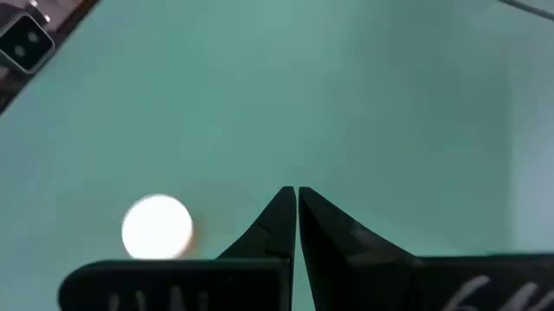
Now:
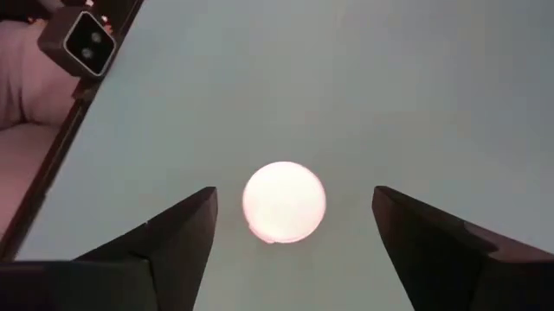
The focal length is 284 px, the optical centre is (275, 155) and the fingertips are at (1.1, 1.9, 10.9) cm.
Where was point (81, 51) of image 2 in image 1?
[14, 48]
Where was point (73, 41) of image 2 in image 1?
[6, 39]
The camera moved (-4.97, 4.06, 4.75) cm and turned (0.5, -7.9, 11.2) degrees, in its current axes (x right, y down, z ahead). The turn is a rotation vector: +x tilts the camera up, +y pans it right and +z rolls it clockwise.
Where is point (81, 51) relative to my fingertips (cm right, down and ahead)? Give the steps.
In image 1: (14, 48)
Lens distortion: small
Corrected for the turn = (14, 48) rotated by (-0.5, 7.9, -11.2) degrees = (66, 105)
Shift in y = 105 - 51 = 54 px
Pixels from centre = 105 - 155 = -50 px
Depth = (focal length * move down - pixels from centre * move ahead) / shift = (284 * 4.06 - (-50) * 4.75) / 54 = (1153.04 - (-237.5)) / 54 = 1390.54 / 54 = 25.8 cm
Right of the camera ~ -17.9 cm
Down from the camera ~ -9.5 cm
From the fingertips = (right, down, depth) - fingertips = (-17.9, -9.5, 25.8) - (1.1, 1.9, 10.9) = (-19.0, -11.4, 14.9) cm
Would the fingertips close on that exact spot? no
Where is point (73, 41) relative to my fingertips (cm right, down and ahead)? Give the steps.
In image 1: (6, 39)
Lens distortion: small
Corrected for the turn = (6, 39) rotated by (-0.5, 7.9, -11.2) degrees = (58, 99)
Shift in y = 99 - 41 = 58 px
Pixels from centre = 99 - 155 = -56 px
Depth = (focal length * move down - pixels from centre * move ahead) / shift = (284 * 4.06 - (-56) * 4.75) / 58 = (1153.04 - (-266)) / 58 = 1419.04 / 58 = 24.5 cm
Right of the camera ~ -17.7 cm
Down from the camera ~ -9.9 cm
From the fingertips = (right, down, depth) - fingertips = (-17.7, -9.9, 24.5) - (1.1, 1.9, 10.9) = (-18.8, -11.8, 13.6) cm
Would the fingertips close on that exact spot? no
